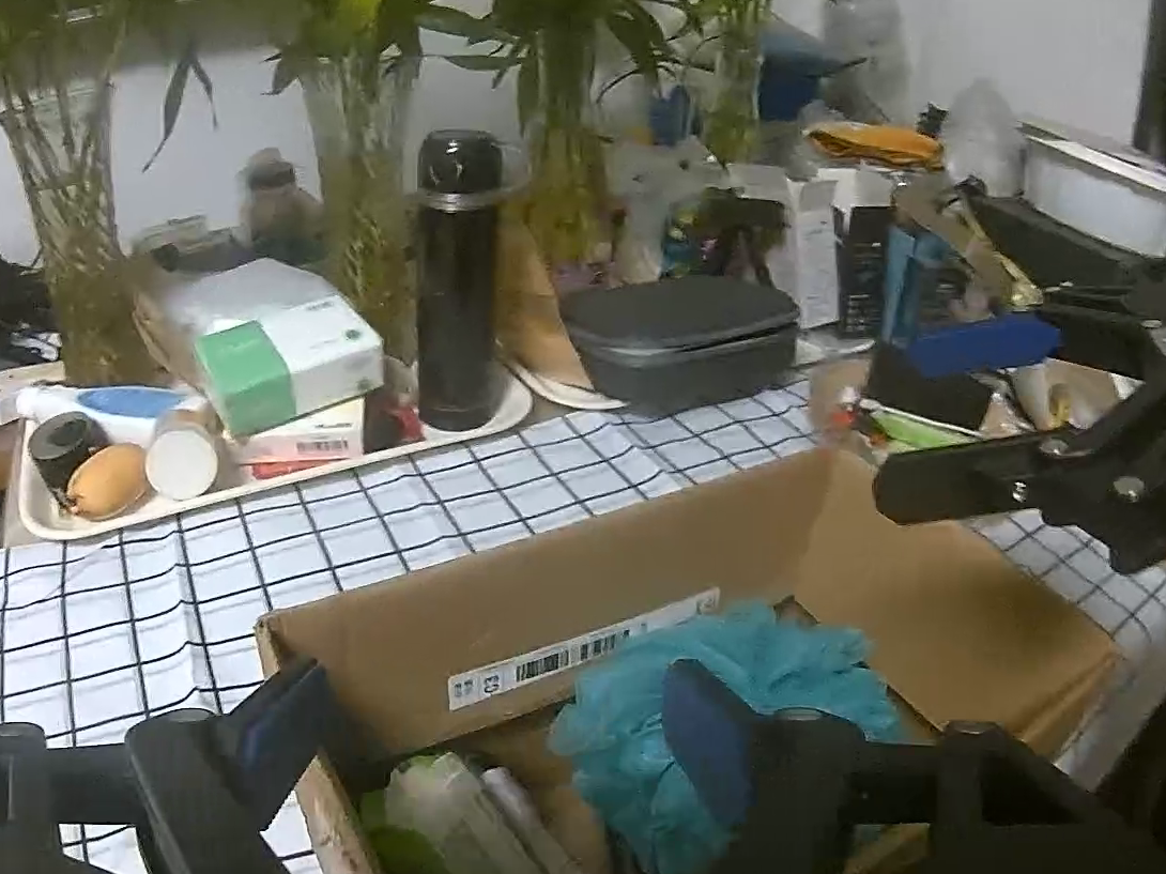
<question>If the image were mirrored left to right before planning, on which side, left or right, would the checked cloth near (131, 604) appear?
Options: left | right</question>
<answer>right</answer>
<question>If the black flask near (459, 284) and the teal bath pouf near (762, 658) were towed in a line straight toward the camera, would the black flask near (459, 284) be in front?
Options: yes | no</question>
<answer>no</answer>
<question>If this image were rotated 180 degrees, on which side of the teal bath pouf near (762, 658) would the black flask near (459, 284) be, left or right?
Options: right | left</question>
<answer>right</answer>
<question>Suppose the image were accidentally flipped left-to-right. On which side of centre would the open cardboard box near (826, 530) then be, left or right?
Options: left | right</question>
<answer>left</answer>
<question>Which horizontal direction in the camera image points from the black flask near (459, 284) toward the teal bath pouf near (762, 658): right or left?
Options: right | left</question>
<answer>right</answer>
